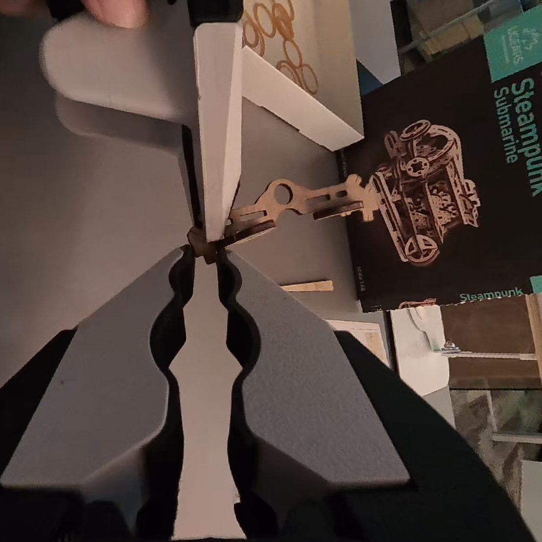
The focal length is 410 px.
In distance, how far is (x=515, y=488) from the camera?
12.704ft

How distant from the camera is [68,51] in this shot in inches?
4.61

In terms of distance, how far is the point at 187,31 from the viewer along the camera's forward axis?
12.6 cm

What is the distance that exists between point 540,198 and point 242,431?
0.324 meters

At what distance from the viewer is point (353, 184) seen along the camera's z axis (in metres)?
0.144

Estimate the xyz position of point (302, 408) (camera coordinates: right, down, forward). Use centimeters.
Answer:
(0.5, 2.6, 7.7)

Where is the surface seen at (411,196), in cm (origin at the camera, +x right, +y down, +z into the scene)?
(11.4, -6.1, 37.6)

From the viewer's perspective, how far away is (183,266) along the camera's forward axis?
12.0 cm

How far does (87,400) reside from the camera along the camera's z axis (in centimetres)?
7.2

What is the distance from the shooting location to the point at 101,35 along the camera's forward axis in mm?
120

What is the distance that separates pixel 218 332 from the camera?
0.245 m

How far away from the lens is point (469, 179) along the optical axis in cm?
35.1

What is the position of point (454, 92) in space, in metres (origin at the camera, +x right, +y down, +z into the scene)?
(0.139, -0.140, 0.359)
